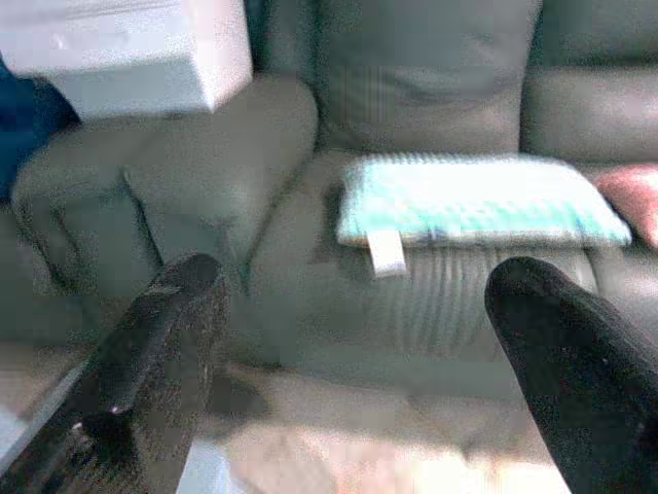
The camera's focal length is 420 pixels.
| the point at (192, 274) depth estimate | 8.8 centimeters |
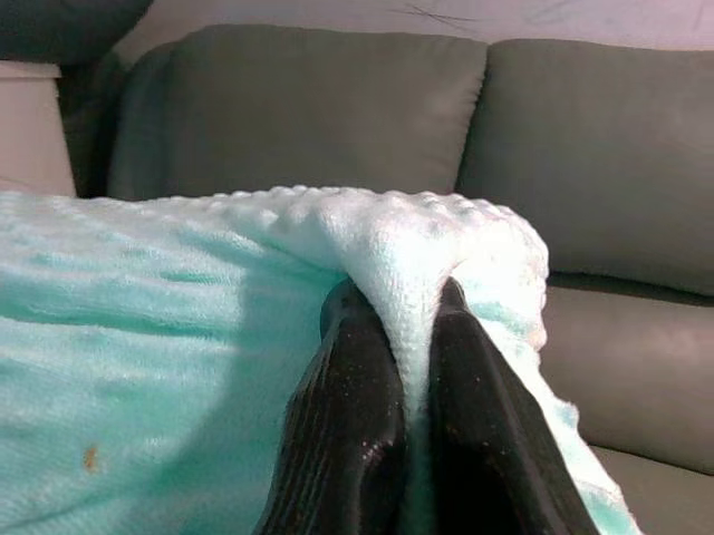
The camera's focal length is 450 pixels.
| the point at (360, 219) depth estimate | 10.0 centimeters |
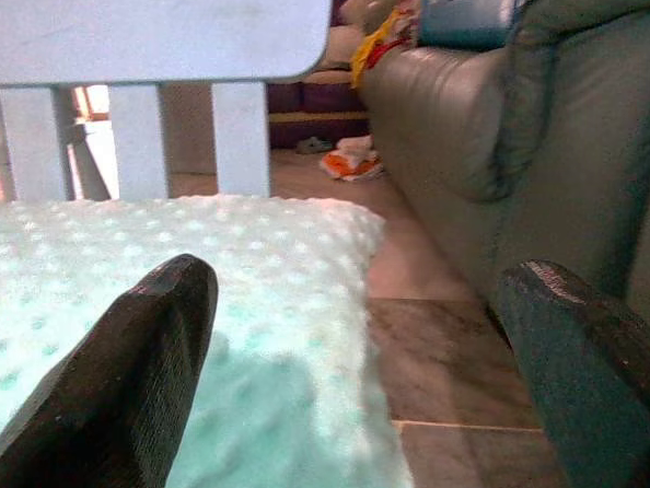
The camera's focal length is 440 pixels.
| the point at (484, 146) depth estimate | 64.8 centimeters |
